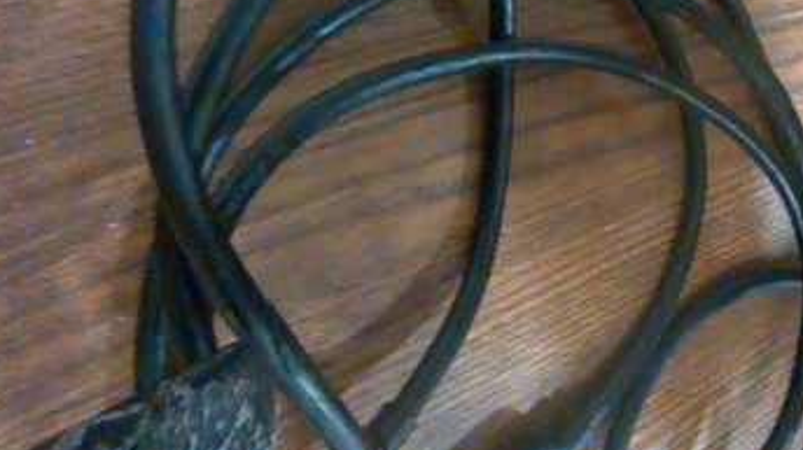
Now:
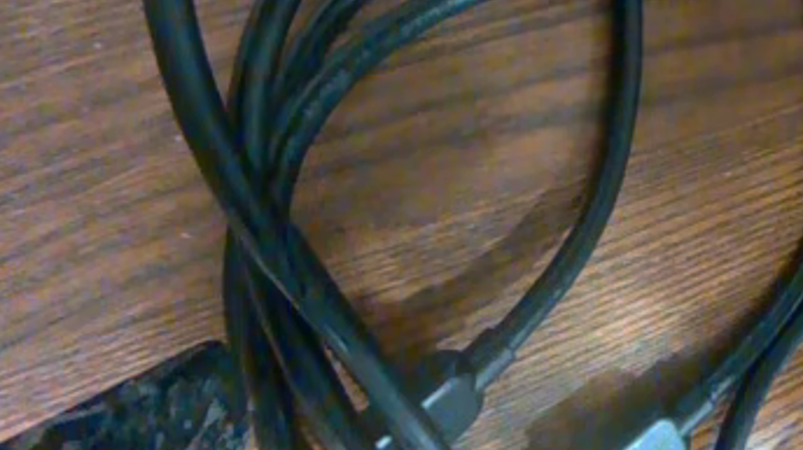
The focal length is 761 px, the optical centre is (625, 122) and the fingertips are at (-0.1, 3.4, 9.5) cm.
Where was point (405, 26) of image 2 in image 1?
[332, 114]
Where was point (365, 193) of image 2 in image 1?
[293, 266]
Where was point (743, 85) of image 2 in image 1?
[618, 149]
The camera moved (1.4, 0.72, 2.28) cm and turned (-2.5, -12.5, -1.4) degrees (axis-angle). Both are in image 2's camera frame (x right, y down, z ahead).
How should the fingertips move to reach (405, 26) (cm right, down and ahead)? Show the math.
In image 1: (332, 114)
Lens distortion: small
With the camera's turn undone = (332, 114) rotated by (2.5, 12.5, 1.4) degrees = (511, 77)
Shift in x = 511 - 405 = 106 px
Pixels from centre = 511 - 625 = -114 px
Depth = (focal length * move right - pixels from centre * move ahead) / shift = (761 * 1.4 - (-114) * 2.28) / 106 = (1065.4 - (-259.92)) / 106 = 1325.32 / 106 = 12.5 cm
Right of the camera = (x - centre x) * depth / focal length = (405 - 625) * 12.5 / 761 = -3.6 cm
Down from the camera = (y - centre y) * depth / focal length = (26 - 122) * 12.5 / 761 = -1.6 cm
From the fingertips = (right, down, depth) - fingertips = (-3.6, -1.6, 12.5) - (-0.1, 3.4, 9.5) = (-3.5, -5.0, 3.0) cm
If I closed now, would that point be between the fingertips? no
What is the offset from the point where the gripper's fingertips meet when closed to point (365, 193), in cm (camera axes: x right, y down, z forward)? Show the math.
In image 1: (293, 266)
Lens distortion: small
With the camera's turn undone = (293, 266) rotated by (2.5, 12.5, 1.4) degrees = (475, 218)
Shift in x = 475 - 365 = 110 px
Pixels from centre = 475 - 625 = -150 px
Depth = (focal length * move right - pixels from centre * move ahead) / shift = (761 * 1.4 - (-150) * 2.28) / 110 = (1065.4 - (-342)) / 110 = 1407.4 / 110 = 12.8 cm
Right of the camera = (x - centre x) * depth / focal length = (365 - 625) * 12.8 / 761 = -4.4 cm
Down from the camera = (y - centre y) * depth / focal length = (193 - 122) * 12.8 / 761 = 1.2 cm
From the fingertips = (right, down, depth) - fingertips = (-4.4, 1.2, 12.8) - (-0.1, 3.4, 9.5) = (-4.3, -2.2, 3.3) cm
If I closed now, would that point be between the fingertips? no
